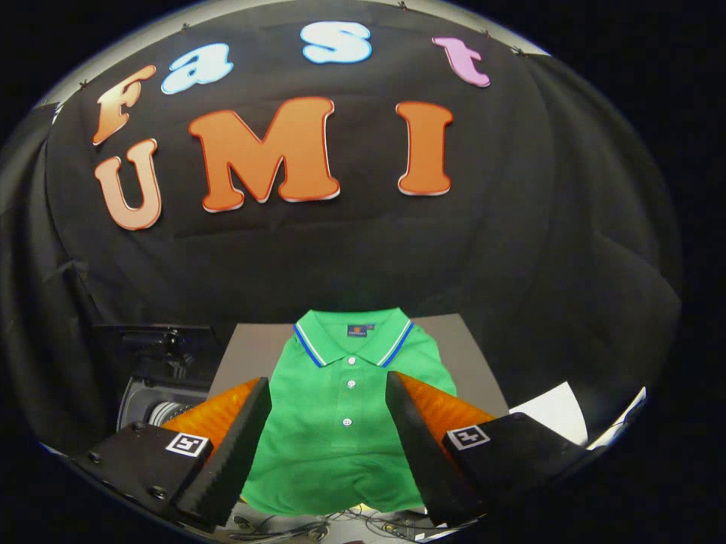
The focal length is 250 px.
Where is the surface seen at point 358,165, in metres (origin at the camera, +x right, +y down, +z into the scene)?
(-0.002, -0.334, 0.624)

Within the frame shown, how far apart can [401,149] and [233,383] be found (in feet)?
2.388

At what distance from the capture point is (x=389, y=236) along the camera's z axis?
744mm

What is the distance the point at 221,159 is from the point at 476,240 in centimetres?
84.6

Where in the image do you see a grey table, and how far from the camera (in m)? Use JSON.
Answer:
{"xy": [473, 355], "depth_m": 0.336}

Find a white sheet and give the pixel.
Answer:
(553, 412)

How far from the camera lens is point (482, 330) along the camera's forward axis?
1029 millimetres

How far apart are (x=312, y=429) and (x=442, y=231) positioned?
28.38 inches

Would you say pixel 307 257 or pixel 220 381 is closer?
pixel 220 381

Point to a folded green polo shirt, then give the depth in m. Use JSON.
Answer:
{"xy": [345, 424], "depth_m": 0.201}

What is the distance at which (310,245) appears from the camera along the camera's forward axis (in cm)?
72.1

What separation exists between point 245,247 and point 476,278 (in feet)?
2.666

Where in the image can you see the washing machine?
(156, 400)

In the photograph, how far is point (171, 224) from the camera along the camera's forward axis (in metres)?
0.594

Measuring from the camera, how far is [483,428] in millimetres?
70

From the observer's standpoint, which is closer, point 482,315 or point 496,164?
point 496,164

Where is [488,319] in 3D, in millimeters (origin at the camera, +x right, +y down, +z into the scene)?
(577, 237, 1003)

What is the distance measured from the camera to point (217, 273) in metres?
0.713

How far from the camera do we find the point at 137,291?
2.252 ft

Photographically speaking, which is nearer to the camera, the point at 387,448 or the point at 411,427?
the point at 411,427

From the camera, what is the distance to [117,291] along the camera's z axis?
65.7 centimetres
